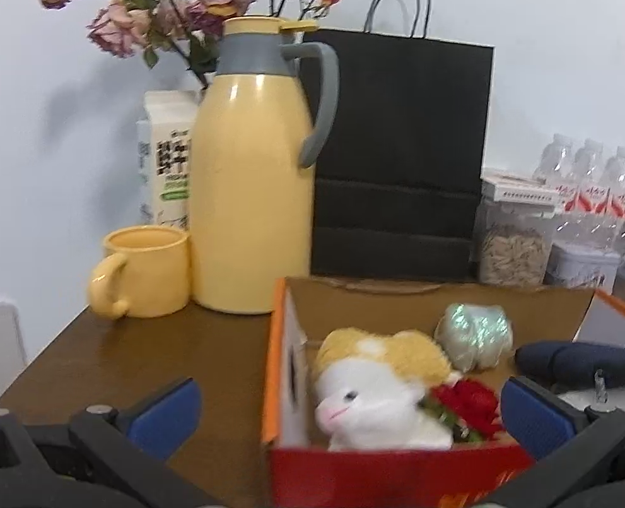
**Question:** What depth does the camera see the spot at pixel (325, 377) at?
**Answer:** 30.5 cm

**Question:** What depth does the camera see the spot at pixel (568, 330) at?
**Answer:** 44.4 cm

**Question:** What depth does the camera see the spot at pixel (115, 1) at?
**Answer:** 44.3 cm

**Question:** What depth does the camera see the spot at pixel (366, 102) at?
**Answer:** 58.6 cm

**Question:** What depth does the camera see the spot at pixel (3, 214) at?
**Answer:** 76.0 cm

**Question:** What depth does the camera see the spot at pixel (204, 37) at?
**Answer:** 55.8 cm

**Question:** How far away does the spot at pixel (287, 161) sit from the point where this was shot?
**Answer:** 47.0 cm

